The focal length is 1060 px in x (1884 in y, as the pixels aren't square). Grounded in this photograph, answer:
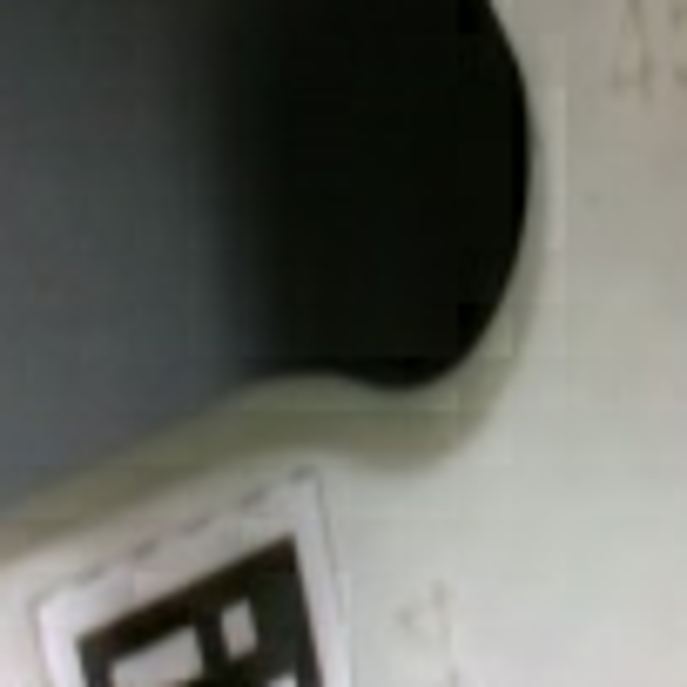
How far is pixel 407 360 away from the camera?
130 millimetres

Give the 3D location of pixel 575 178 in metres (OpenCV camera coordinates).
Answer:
(0.019, -0.008, 0.086)

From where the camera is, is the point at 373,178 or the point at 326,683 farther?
the point at 373,178

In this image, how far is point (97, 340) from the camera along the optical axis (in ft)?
0.433

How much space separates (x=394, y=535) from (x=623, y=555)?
2.0 centimetres

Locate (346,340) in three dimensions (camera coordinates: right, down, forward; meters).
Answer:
(0.000, 0.000, 0.130)

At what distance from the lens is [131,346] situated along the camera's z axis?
0.132 metres

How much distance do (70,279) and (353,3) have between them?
3.8 centimetres

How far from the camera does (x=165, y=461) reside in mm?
96

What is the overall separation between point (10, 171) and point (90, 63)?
12mm

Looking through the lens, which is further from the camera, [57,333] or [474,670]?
[57,333]

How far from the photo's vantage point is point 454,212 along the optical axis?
0.127 metres

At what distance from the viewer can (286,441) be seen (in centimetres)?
9.3

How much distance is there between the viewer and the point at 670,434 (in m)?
0.089

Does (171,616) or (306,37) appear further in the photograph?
(306,37)

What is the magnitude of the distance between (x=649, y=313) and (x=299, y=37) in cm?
5.2

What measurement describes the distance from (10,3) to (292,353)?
39 millimetres

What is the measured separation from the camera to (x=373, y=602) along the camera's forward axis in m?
0.093

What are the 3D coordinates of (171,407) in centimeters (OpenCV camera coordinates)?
(-2.1, 0.4, 13.3)

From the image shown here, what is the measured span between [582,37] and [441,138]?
4.2 cm

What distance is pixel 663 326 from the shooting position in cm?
8.7
